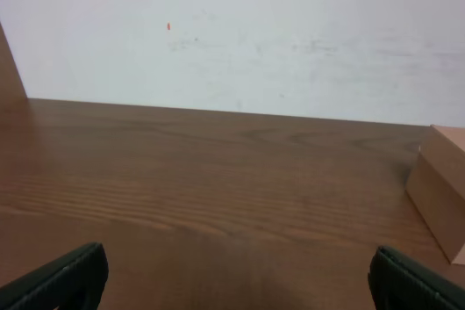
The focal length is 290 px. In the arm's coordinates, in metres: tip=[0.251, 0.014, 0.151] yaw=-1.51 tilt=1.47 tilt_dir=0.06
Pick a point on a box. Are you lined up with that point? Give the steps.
Box: pixel (461, 178)
Where the gripper would land if lowered straight down: below the image
Offset right in the image ≈ 0.235 m
Offset up in the image ≈ 0.173 m
Image right, in the arm's axes = (cos(yaw), sin(yaw)) = (cos(-1.51), sin(-1.51)) = (0.061, -0.998)
Image up, in the arm's axes = (-sin(yaw), cos(yaw)) = (0.998, 0.061)
Move = offset right * image right + offset up * image up = 0.235 * (0.061, -0.998) + 0.173 * (0.998, 0.061) = (0.187, -0.224) m
New position = tip + move = (0.251, 0.014) + (0.187, -0.224) = (0.438, -0.210) m
Distance to move = sqrt(0.187^2 + (-0.224)^2) = 0.292 m
Lined up (within 0.02 m)? 0.292 >= 0.02, so no
